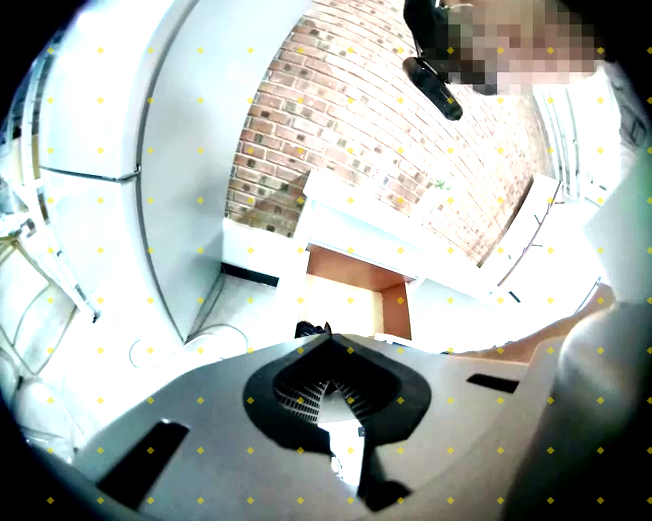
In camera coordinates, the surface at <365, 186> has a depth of 24.8 inches.
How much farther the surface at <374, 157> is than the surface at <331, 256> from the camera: 13.1 inches.
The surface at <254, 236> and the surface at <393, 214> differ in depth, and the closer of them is the surface at <393, 214>.
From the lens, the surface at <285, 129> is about 21.2 inches away.
